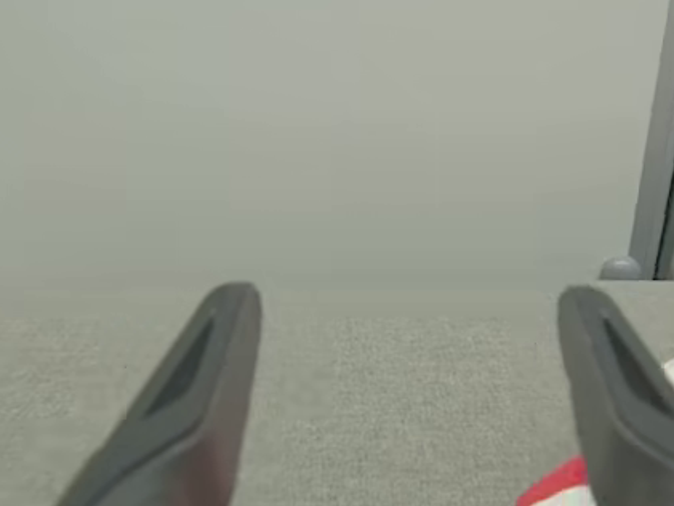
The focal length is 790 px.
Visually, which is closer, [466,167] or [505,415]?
[505,415]

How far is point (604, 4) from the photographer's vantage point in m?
0.64

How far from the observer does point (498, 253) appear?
0.75 m

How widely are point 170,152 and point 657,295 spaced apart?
18.24 inches

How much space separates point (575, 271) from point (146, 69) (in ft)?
1.43

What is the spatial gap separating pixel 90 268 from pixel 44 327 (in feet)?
1.23

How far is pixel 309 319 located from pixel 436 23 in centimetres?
34.9

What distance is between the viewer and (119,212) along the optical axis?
764 millimetres

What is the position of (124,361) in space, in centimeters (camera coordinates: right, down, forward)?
(-9.8, 5.1, 38.4)

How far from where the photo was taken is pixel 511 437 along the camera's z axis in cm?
30.7

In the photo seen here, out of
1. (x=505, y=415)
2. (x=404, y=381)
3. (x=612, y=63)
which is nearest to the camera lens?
(x=505, y=415)

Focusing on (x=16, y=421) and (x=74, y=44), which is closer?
(x=16, y=421)

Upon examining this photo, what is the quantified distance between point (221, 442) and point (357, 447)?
9.03 inches

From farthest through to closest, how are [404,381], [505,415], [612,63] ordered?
1. [612,63]
2. [404,381]
3. [505,415]

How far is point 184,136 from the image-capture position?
724 mm

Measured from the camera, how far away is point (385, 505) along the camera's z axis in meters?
0.28

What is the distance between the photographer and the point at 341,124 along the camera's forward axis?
0.71 meters

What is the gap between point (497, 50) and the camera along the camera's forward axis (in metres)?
0.66

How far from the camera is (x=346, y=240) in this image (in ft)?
2.49

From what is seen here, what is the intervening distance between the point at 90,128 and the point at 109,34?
3.49 inches

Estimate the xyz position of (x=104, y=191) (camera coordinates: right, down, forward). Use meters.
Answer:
(-0.211, -0.057, 0.756)

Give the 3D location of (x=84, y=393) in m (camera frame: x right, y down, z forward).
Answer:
(-0.110, 0.062, 0.360)
